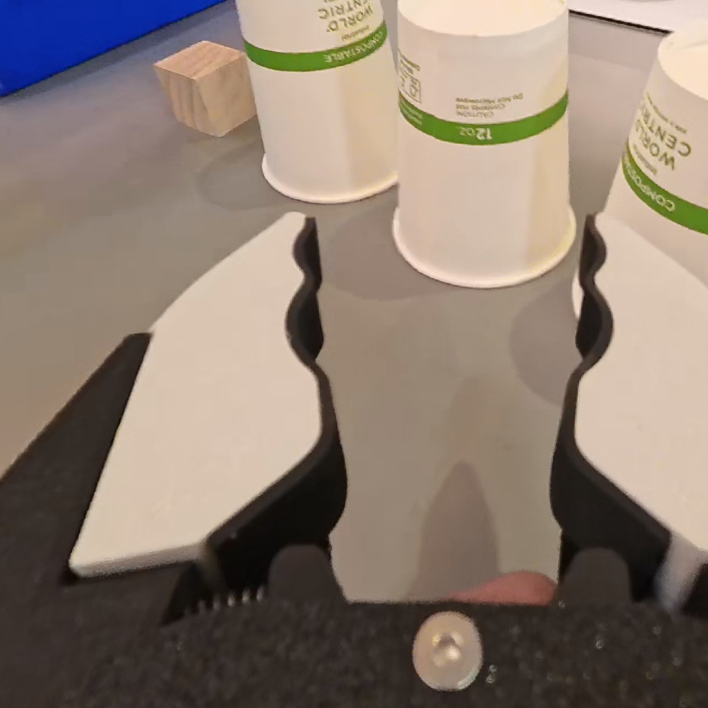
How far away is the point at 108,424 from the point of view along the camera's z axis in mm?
84

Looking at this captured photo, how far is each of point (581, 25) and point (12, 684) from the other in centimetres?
47.5

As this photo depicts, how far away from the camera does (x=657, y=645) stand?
0.051m

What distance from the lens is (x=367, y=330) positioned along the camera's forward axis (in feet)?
0.800

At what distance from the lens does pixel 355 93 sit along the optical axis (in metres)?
0.258

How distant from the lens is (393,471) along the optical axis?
0.674 ft

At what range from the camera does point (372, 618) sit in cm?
5.7

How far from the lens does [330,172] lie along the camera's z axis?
0.286 meters

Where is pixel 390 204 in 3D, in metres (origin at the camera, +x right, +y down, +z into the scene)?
(0.020, -0.081, 0.290)

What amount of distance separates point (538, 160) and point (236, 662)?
0.197 m

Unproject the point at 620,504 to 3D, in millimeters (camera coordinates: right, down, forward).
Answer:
(31, 17, 66)

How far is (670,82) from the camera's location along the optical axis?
137 mm

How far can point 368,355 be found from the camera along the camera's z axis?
0.776ft

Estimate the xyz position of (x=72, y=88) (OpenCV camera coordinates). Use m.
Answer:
(-0.196, -0.193, 0.418)
